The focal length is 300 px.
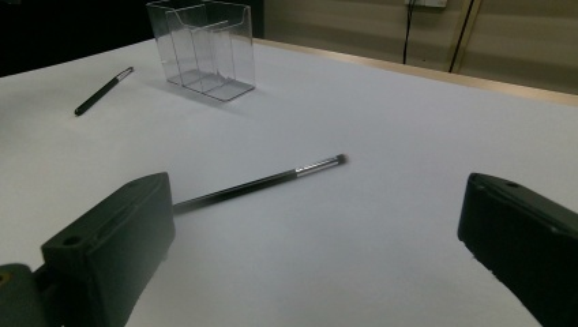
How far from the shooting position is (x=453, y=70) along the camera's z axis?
136.3 centimetres

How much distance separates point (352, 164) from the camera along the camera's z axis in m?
0.26

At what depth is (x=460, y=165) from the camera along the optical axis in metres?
0.26

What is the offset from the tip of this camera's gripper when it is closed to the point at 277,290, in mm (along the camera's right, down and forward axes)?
(-15, 66, 59)

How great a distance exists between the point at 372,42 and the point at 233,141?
1.40 metres

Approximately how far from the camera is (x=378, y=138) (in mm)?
296

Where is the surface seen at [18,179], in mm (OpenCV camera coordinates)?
(-235, 13, 256)

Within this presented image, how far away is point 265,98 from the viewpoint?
372 millimetres

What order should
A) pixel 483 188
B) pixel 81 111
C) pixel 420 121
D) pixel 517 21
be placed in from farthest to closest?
pixel 517 21 > pixel 81 111 > pixel 420 121 > pixel 483 188

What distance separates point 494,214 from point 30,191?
1.033 feet

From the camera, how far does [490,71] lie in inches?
50.96

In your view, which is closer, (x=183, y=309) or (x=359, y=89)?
(x=183, y=309)

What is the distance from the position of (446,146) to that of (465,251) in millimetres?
123

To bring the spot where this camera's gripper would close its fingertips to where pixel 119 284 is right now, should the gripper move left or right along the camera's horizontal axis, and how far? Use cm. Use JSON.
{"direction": "left", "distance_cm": 4.5}

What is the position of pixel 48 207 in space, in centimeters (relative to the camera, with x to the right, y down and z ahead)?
(-18.6, 3.4, 22.8)

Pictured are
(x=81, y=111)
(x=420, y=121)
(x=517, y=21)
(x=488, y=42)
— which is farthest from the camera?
(x=488, y=42)

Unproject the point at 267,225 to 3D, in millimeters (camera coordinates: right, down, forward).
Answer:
(-14, 44, 210)

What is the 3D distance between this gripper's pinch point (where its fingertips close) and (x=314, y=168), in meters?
0.15

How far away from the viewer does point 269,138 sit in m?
0.30

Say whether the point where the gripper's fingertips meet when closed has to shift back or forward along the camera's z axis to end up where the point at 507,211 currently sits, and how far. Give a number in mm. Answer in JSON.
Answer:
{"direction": "back", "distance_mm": 40}

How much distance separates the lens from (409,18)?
4.367 ft

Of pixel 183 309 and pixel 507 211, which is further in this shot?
pixel 183 309

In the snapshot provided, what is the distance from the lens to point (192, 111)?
351mm

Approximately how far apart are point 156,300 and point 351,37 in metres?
1.59

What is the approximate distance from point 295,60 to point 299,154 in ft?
0.86

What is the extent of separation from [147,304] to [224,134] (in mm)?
180
